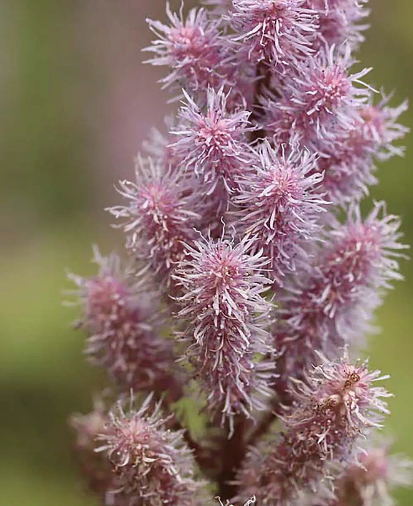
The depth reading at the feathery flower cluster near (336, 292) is twenty-three centimetres.
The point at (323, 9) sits twenty-two centimetres from the camera.
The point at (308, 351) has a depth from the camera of twenty-three centimetres.
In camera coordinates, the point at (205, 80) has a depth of twenty-two centimetres.
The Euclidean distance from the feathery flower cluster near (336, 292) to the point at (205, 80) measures four centimetres.
